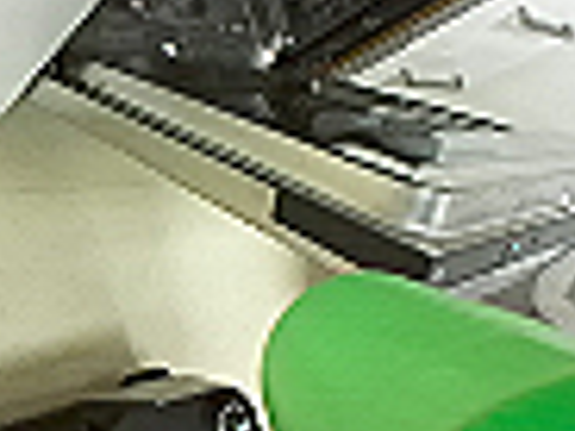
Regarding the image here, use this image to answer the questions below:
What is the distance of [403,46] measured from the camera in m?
1.070

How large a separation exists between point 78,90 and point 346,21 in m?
0.596

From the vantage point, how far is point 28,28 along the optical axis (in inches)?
25.37

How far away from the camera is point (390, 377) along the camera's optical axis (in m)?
0.150

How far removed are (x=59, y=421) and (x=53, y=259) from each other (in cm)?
35.0

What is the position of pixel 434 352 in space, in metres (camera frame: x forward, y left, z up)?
(0.151, -0.036, -0.035)

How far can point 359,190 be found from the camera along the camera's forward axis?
1.474ft

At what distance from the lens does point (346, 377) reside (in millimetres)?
157

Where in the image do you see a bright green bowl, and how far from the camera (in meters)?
[453, 390], 0.139 meters

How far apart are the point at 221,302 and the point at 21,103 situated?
54.7 centimetres

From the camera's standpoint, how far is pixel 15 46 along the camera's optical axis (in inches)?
26.25

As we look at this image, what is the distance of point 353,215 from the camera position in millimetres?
453

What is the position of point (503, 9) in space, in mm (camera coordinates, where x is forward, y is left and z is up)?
(1041, -356, 347)

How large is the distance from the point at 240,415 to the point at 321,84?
656mm

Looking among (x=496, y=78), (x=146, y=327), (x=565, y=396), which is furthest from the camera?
(x=496, y=78)

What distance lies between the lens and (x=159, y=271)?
106.2cm

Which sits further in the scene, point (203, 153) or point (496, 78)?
point (496, 78)

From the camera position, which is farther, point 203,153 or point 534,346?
point 203,153
